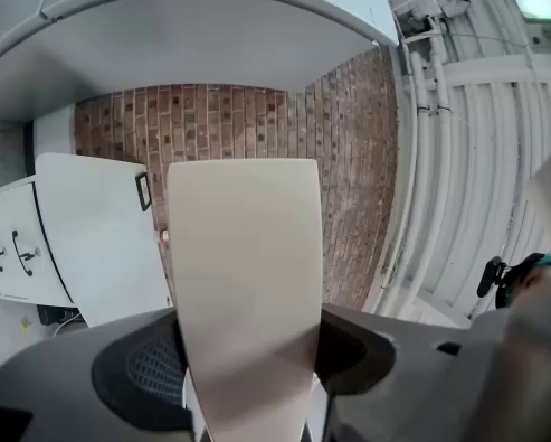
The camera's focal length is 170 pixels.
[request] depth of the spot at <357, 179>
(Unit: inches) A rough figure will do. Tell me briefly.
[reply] About 46in from the camera.
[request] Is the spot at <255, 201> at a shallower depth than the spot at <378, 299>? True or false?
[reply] true
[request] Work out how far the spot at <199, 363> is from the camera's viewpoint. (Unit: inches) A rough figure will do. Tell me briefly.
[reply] About 2in from the camera.
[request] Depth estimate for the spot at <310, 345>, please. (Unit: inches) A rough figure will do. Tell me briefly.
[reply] Its depth is about 3in.
